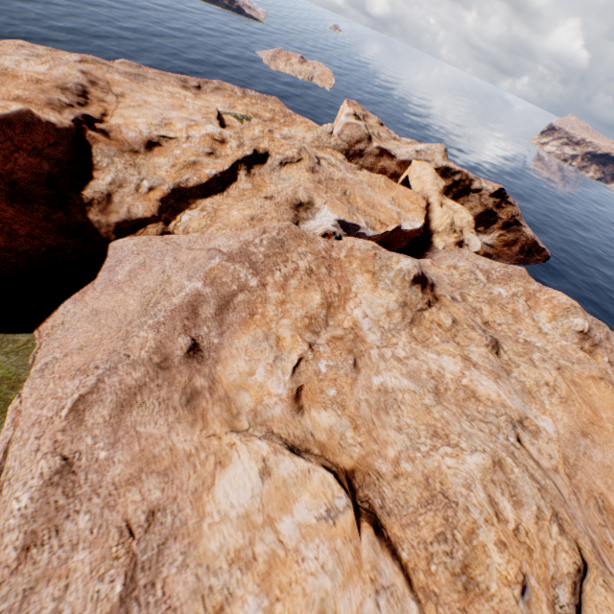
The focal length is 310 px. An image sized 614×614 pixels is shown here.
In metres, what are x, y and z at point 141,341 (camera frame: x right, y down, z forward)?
(-8.39, 1.73, 15.57)

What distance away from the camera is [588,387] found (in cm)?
2362

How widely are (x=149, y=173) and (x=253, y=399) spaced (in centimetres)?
2408

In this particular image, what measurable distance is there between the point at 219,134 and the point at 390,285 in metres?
25.4

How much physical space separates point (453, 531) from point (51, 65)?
49941mm

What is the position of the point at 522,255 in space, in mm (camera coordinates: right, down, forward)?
(45251, -10784, 64500)

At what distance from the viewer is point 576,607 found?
13.5 meters

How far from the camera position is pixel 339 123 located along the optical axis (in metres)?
55.2

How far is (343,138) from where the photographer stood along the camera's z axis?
54.4 metres

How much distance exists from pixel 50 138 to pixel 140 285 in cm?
1368

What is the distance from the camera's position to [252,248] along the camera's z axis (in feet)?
72.9

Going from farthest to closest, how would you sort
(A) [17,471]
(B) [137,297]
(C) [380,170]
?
1. (C) [380,170]
2. (B) [137,297]
3. (A) [17,471]

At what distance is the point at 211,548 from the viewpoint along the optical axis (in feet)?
36.2

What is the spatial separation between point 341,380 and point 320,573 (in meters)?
9.46

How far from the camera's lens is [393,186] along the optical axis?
45.8 m

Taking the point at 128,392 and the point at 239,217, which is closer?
the point at 128,392

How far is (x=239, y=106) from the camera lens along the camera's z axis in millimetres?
51000

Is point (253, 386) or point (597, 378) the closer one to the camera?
point (253, 386)

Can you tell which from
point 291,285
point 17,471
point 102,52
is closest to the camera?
point 17,471

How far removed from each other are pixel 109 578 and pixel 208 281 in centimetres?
1376

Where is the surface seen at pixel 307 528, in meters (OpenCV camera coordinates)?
(0.02, 8.92, 12.38)

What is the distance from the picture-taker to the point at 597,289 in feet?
217

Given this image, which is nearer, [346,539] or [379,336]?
[346,539]
